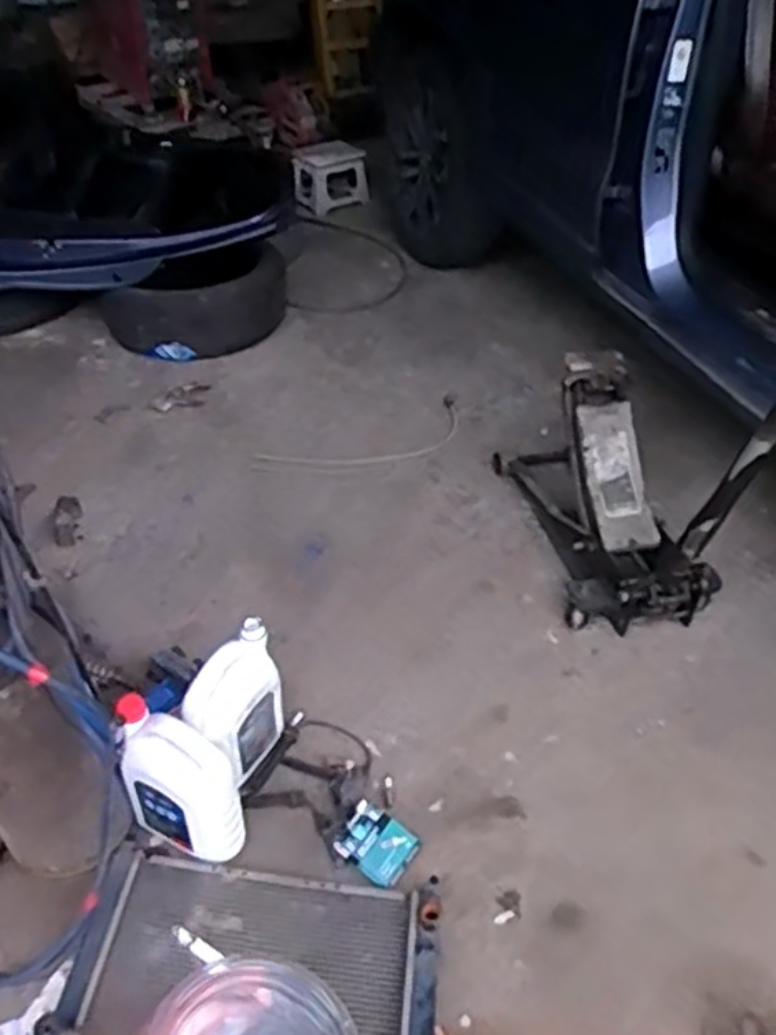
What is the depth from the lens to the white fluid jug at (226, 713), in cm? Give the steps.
Edge pixels: (267, 629), (182, 719)
Real span parallel to the image plane ≈ 22.0 cm
Span in the image = √((267 - 182)² + (719 - 629)²) = 124 px
Focal length ≈ 860 px
Depth = focal length · real span / span in the image = 860 · 22.0 / 124 = 152.6 cm
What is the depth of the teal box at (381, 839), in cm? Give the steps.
Edge pixels: (337, 826), (404, 873)
Real span parallel to the image plane ≈ 13.8 cm
Span in the image = √((404 - 337)² + (873 - 826)²) = 82 px
Depth = focal length · real span / span in the image = 860 · 13.8 / 82 = 144.7 cm
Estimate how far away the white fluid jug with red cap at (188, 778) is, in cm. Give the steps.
Edge pixels: (122, 695), (235, 857)
Real span parallel to the image plane ≈ 32.3 cm
Span in the image = √((235 - 122)² + (857 - 695)²) = 198 px
Depth = focal length · real span / span in the image = 860 · 32.3 / 198 = 140.3 cm
